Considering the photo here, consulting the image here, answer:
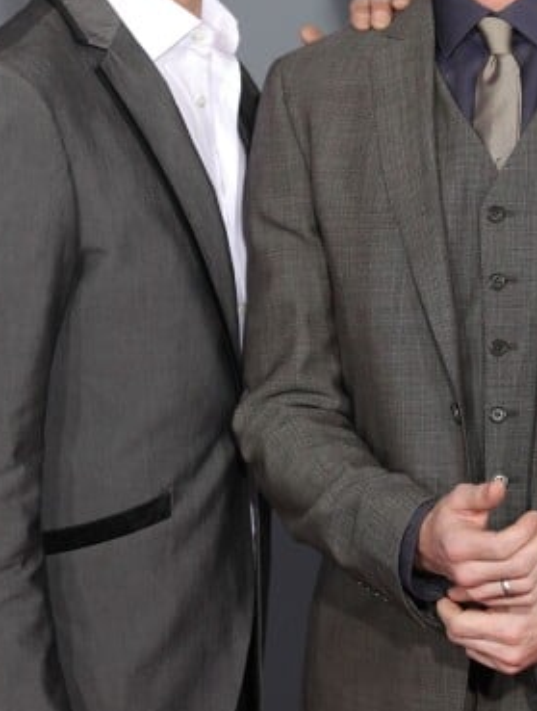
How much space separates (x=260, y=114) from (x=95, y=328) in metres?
0.29

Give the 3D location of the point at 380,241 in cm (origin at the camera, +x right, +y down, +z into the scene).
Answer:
(11, -11, 189)

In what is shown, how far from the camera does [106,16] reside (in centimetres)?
204

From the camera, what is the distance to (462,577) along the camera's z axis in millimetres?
1715

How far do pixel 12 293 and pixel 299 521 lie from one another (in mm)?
350

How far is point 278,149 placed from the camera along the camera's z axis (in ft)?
6.46

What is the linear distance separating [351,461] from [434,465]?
0.26 feet

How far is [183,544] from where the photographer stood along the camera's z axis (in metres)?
2.02

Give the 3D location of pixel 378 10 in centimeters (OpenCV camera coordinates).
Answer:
(12, -36, 204)

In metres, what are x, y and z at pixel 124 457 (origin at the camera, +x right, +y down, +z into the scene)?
(-0.15, 0.10, 1.97)

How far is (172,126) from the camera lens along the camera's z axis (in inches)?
78.8

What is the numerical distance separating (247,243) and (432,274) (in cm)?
25

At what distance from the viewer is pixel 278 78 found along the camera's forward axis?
2.01 metres

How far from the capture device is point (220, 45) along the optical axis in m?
2.21

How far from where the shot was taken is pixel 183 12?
212 cm

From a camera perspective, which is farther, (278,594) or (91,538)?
(278,594)

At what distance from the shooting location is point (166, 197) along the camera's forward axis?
198 cm

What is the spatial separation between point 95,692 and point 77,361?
1.13 ft

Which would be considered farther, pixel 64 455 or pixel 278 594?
pixel 278 594

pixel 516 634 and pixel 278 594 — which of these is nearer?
pixel 516 634

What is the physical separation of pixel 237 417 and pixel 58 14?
18.5 inches
